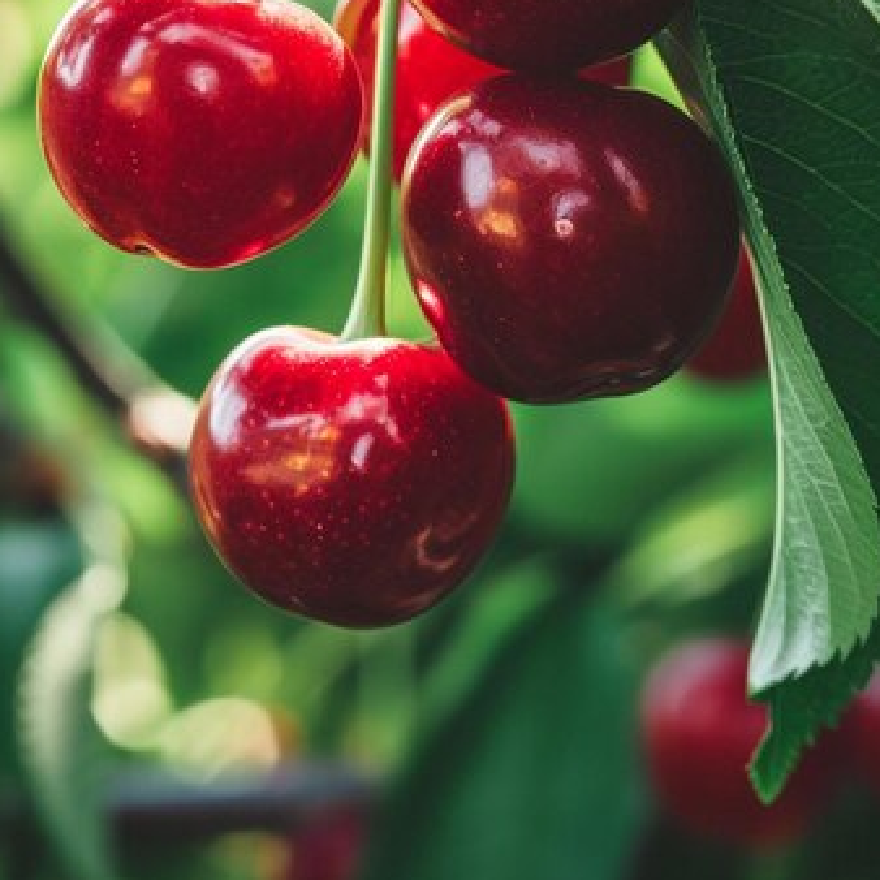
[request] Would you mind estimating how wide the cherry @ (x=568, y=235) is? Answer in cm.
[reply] ~2.4 cm
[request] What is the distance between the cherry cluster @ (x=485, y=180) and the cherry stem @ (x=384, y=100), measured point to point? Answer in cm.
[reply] ~2.3 cm
